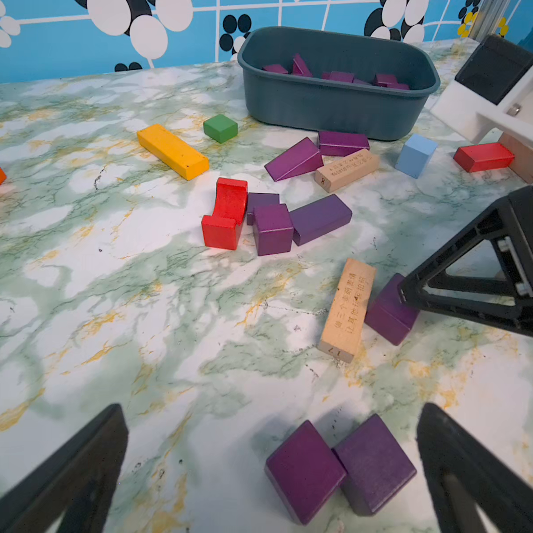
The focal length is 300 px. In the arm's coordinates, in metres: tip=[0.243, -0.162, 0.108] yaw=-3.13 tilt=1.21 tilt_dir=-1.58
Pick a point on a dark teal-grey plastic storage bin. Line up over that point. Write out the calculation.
Dark teal-grey plastic storage bin: at (332, 110)
Going straight down, the gripper lands at: (254, 471)
Offset right in the image ~ 0.084 m
Offset up in the image ~ 0.329 m
Image right, in the arm's axes = (cos(yaw), sin(yaw)) = (cos(-3.13), sin(-3.13)) = (-1.000, -0.012)
Image up, in the arm's axes = (-sin(yaw), cos(yaw)) = (0.012, -1.000)
Move = offset right * image right + offset up * image up = 0.084 * (-1.000, -0.012) + 0.329 * (0.012, -1.000) = (-0.080, -0.330) m
New position = tip + move = (0.243, -0.162) + (-0.080, -0.330) = (0.163, -0.492) m
Length of the move = sqrt((-0.080)**2 + (-0.330)**2) = 0.340 m
Lined up before the move (within 0.02 m)? 0.340 >= 0.02, so no
